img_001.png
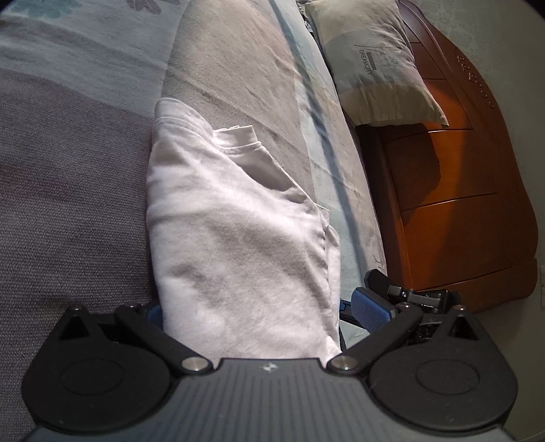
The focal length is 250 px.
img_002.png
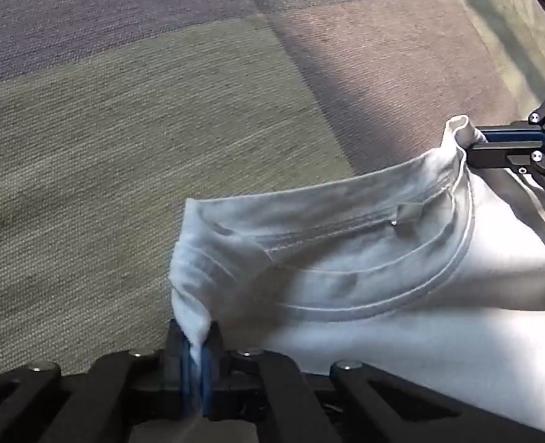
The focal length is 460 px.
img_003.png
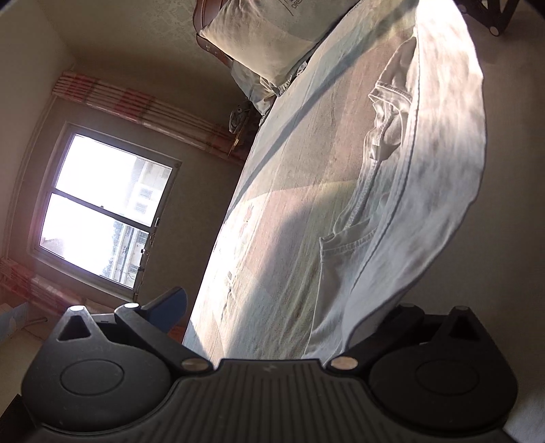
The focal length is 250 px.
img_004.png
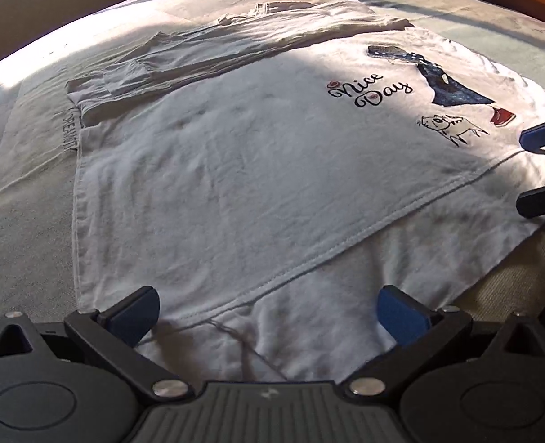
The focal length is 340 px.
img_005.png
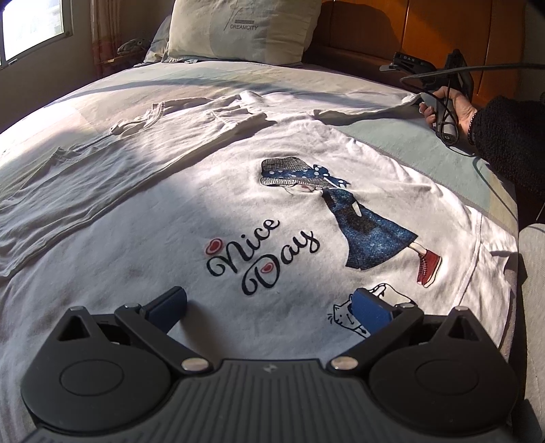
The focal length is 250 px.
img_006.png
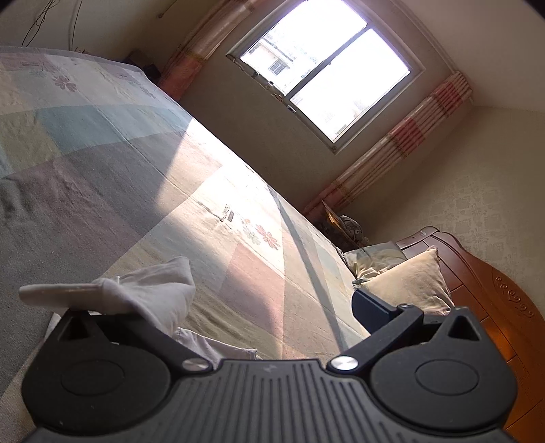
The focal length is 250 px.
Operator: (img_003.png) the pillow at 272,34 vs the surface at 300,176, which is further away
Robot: the pillow at 272,34
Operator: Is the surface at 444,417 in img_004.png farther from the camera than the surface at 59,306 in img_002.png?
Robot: no
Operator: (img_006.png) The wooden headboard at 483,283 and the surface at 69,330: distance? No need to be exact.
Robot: ~1.45 m
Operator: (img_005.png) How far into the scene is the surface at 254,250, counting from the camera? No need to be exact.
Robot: ~0.18 m
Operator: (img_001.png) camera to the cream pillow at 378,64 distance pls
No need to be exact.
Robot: ~0.59 m
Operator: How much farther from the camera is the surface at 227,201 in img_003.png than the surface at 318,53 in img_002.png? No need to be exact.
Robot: 2.06 m
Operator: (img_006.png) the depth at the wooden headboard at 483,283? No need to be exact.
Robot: ~0.92 m
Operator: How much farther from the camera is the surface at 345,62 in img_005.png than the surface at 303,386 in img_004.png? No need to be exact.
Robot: 0.60 m
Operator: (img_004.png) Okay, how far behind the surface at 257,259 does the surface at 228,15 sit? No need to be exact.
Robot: ~0.30 m
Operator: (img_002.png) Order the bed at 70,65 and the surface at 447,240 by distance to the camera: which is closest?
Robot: the bed at 70,65
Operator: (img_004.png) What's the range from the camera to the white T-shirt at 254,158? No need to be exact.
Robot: ~0.23 m
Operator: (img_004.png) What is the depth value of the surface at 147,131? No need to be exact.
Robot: ~0.27 m
